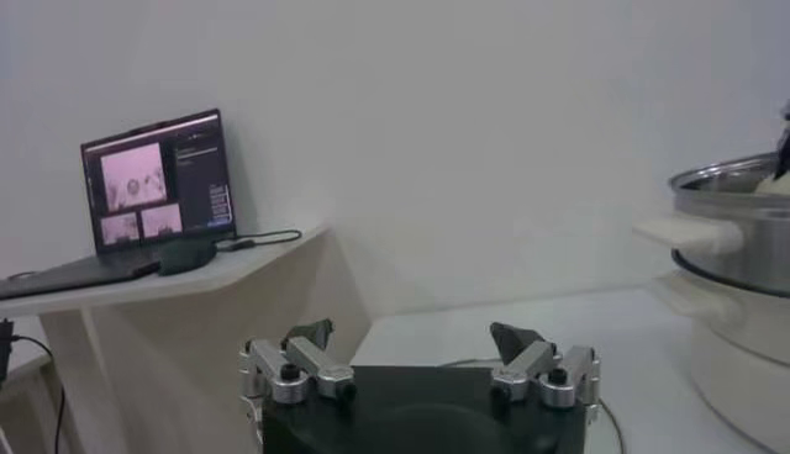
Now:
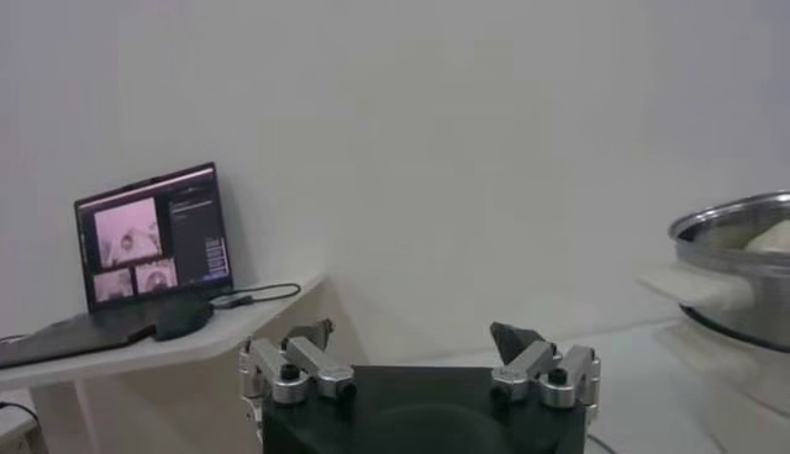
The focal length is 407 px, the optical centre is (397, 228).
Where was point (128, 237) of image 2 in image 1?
[135, 182]
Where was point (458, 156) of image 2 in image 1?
[464, 109]
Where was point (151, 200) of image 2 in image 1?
[156, 146]
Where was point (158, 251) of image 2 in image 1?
[163, 196]
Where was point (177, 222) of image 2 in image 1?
[182, 168]
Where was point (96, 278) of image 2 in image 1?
[103, 221]
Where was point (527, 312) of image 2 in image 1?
[525, 270]
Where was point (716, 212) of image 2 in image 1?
[718, 169]
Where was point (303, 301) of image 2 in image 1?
[304, 249]
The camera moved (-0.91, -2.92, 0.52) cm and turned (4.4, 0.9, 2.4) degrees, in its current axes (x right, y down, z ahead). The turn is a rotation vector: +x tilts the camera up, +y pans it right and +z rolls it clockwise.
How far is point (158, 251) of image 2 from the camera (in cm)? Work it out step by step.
Same point in image 1: (163, 196)
Lens distortion: small
Corrected for the turn = (163, 196) rotated by (-4.4, -0.9, -2.4) degrees = (154, 237)
Shift in y = 237 - 251 = -14 px
Pixels from centre = 237 - 228 = 9 px
Depth = (focal length · move down - pixels from centre · move ahead) / shift = (407 · (-2.92) - 9 · 0.52) / (-14) = (-1188.44 - 4.68) / (-14) = -1193.12 / (-14) = 85.2 cm
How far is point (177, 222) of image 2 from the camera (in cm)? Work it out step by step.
Same point in image 1: (182, 168)
Lens distortion: small
Corrected for the turn = (182, 168) rotated by (-4.4, -0.9, -2.4) degrees = (174, 208)
Shift in y = 208 - 222 = -14 px
Pixels from centre = 208 - 228 = -20 px
Depth = (focal length · move down - pixels from centre · move ahead) / shift = (407 · (-2.92) - (-20) · 0.52) / (-14) = (-1188.44 - (-10.4)) / (-14) = -1178.04 / (-14) = 84.1 cm
